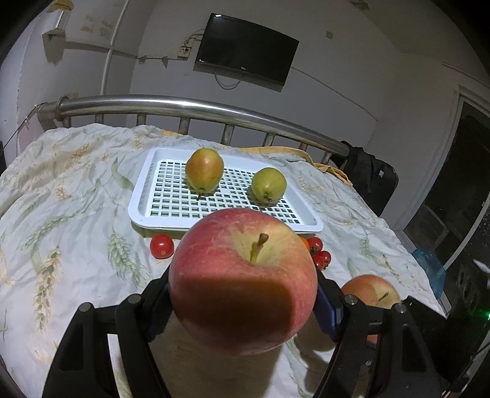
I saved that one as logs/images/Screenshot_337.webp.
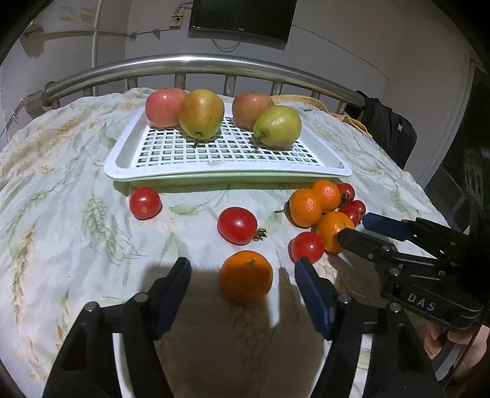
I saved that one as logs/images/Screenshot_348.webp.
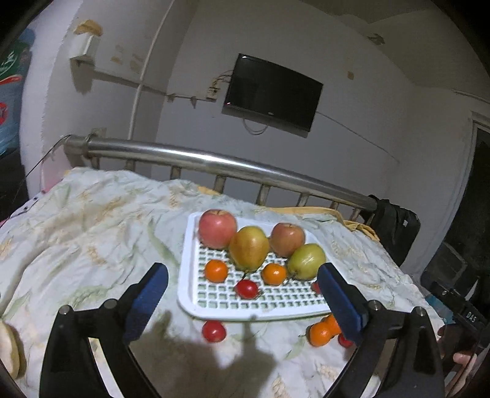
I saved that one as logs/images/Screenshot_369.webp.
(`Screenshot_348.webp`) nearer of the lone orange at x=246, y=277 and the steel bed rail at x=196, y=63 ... The lone orange.
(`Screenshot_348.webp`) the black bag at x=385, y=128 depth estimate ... 22.6 inches.
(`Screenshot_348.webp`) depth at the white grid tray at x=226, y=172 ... 6.9 inches.
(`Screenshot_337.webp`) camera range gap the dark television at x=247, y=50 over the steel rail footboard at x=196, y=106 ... 23.5 inches.
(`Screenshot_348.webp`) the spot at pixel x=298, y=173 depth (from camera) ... 7.9 inches.
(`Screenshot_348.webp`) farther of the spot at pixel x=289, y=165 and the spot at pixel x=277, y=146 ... The spot at pixel x=277, y=146.
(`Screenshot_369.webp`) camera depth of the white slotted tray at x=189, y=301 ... 8.2 inches.
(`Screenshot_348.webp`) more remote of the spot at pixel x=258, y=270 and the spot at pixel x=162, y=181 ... The spot at pixel x=162, y=181.
